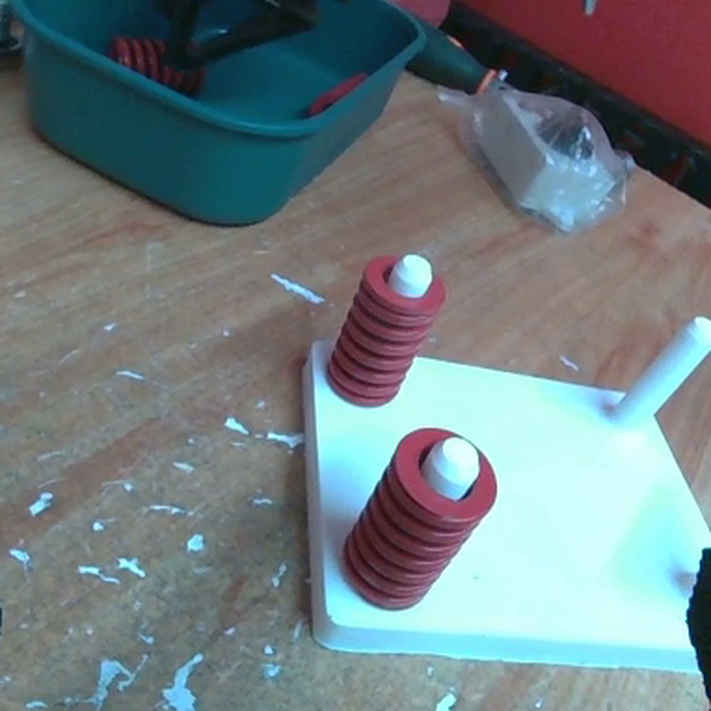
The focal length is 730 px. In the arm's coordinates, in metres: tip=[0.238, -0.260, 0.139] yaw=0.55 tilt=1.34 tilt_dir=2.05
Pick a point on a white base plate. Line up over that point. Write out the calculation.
White base plate: at (577, 566)
Going straight down, the gripper lands: below the picture
Offset right in the picture ≈ 0.116 m
Offset up in the picture ≈ 0.090 m
Picture right, in the arm's axes = (cos(yaw), sin(yaw)) = (cos(0.55), sin(0.55)) = (0.853, 0.523)
Picture up, in the arm's axes = (-sin(yaw), cos(yaw)) = (-0.523, 0.853)
Move = offset right × picture right + offset up × picture up = 0.116 × (0.853, 0.523) + 0.090 × (-0.523, 0.853) = (0.052, 0.137) m
Goal = tip + move = (0.238, -0.260) + (0.052, 0.137) = (0.290, -0.123) m
Length of the move = √(0.052² + 0.137²) = 0.147 m
Lined up before the move (within 0.02 m)? 0.147 ≥ 0.02, so no
